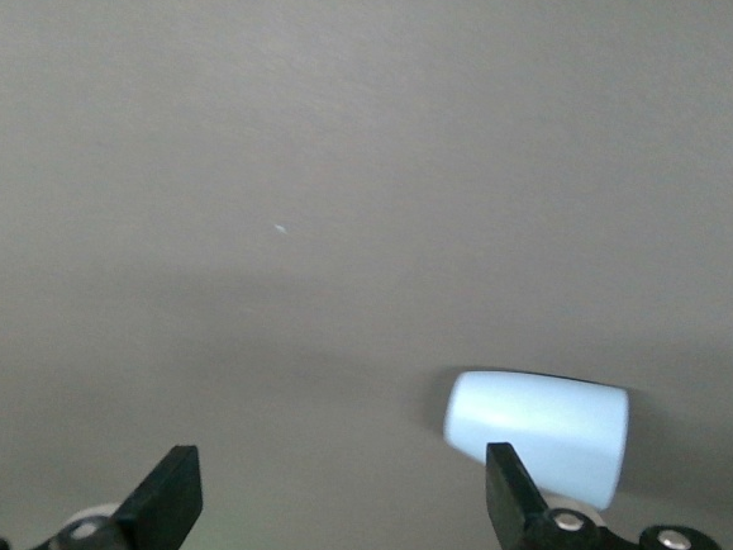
Which is closer: the cup at (539, 435), the spot at pixel (50, 138)?
The cup at (539, 435).
How far into the scene is the spot at pixel (444, 141), counting from the camera? (in centimetres)
Approx. 35.3 centimetres.
what is distance of the spot at pixel (712, 352) to the camera
(in centimetres)
Approx. 32.2 centimetres.
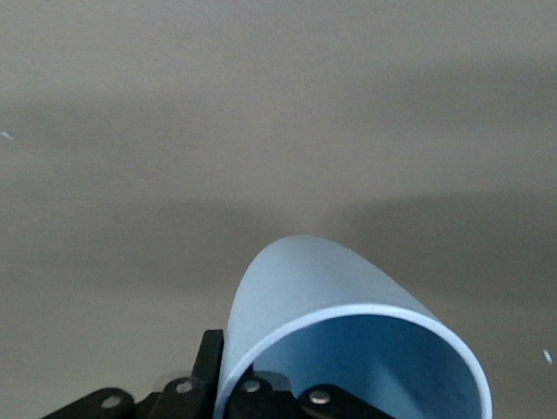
Which is closer: the spot at pixel (37, 291), the spot at pixel (59, 32)?
The spot at pixel (59, 32).
How far into the scene is the small pale-blue plastic cup at (339, 329), counting from the camera? (in centimetres)
Approx. 22.0 centimetres.
what is distance of the spot at pixel (276, 193) to the camera
(in centimetres)
Approx. 27.5 centimetres.
